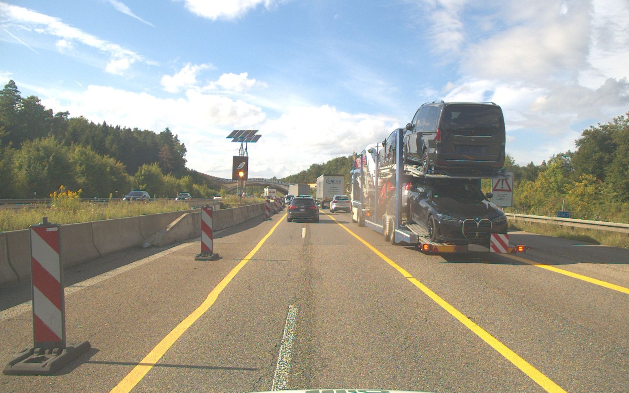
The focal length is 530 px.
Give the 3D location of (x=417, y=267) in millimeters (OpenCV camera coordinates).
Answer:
(2140, 1553, 11568)

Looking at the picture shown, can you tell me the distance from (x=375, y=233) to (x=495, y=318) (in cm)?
1522

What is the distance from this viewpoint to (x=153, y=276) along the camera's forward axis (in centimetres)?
981

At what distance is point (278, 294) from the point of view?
27.1 ft

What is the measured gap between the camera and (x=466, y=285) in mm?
9077

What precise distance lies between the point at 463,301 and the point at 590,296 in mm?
2277

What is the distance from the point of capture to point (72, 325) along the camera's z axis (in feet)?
15.8

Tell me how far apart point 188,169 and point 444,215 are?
245 inches

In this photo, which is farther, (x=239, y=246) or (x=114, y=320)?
(x=239, y=246)

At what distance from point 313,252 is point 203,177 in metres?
3.64

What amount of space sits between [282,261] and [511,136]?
245 inches

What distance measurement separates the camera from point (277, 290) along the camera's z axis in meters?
8.51

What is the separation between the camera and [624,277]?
10.4m

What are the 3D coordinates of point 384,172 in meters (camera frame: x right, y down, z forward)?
(2.40, -0.72, 19.54)

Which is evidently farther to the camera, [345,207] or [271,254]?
[345,207]

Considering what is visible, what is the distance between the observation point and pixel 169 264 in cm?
1163

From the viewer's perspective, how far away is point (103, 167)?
69.5 m

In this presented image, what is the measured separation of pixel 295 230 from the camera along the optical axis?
23366 mm

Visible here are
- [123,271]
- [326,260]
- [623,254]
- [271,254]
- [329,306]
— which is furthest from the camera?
[623,254]

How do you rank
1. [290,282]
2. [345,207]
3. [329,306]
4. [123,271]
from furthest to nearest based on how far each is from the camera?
[345,207] > [123,271] > [290,282] > [329,306]

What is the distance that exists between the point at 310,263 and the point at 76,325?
754cm

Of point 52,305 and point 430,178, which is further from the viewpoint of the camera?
point 430,178

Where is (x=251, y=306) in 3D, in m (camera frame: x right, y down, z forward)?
(-0.95, 1.49, 7.34)
